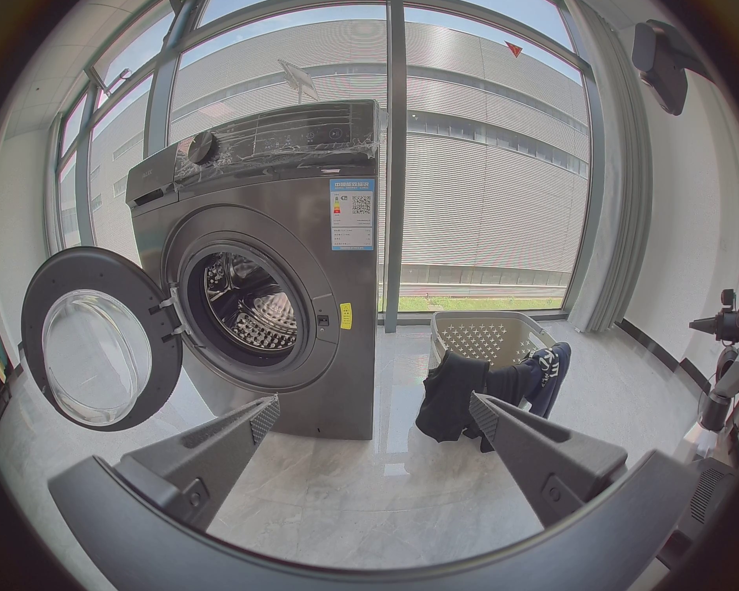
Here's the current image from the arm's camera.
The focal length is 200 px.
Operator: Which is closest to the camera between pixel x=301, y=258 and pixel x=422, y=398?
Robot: Pixel x=301, y=258 is closer.
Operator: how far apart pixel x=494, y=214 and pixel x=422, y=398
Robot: Close to 41.7 inches.
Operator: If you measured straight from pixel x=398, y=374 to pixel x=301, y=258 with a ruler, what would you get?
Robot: Around 28.3 inches, point to point.
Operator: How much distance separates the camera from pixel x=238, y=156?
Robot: About 9.8 inches.
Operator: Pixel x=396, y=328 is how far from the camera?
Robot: It's roughly 47.3 inches from the lens.
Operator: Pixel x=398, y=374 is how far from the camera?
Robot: It's roughly 34.1 inches from the lens.
